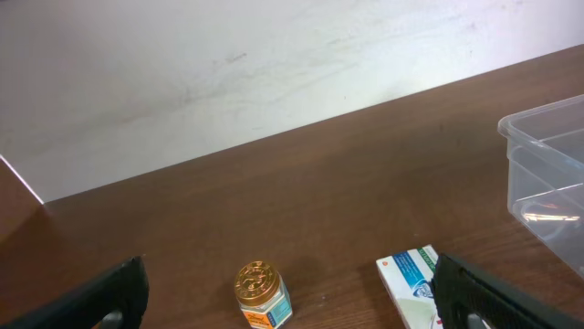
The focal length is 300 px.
The vertical direction in the picture that takes the container near 542,131 to the box near 406,269 is down.
Best lateral move for the gripper to line up with the box near 406,269: right.
The small gold-lidded jar sits, compared with the box near 406,269, to the left in the photo.
Toward the small gold-lidded jar, the container near 542,131 must move in the image in this vertical direction: down.
Keeping the gripper fixed, to line up with it the container near 542,131 would have to be pushed in this view to the left.
